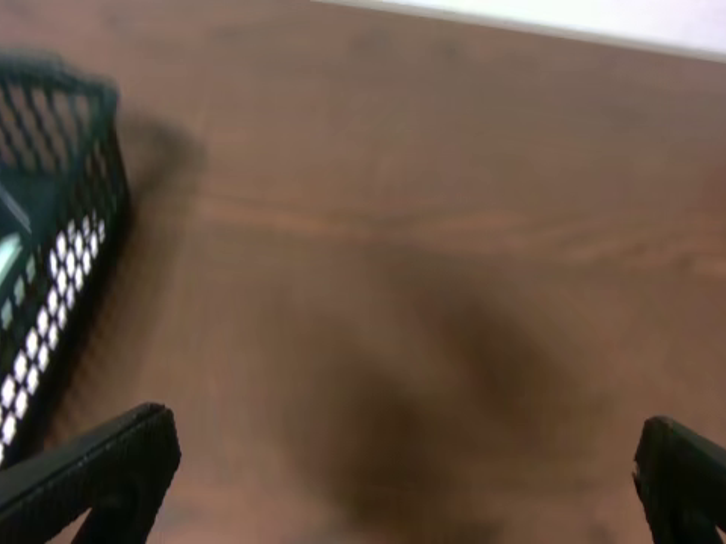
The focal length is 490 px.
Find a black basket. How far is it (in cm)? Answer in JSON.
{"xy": [24, 168], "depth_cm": 32.9}
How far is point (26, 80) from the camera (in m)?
0.28
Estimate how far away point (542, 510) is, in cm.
26.5
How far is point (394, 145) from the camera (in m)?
0.42
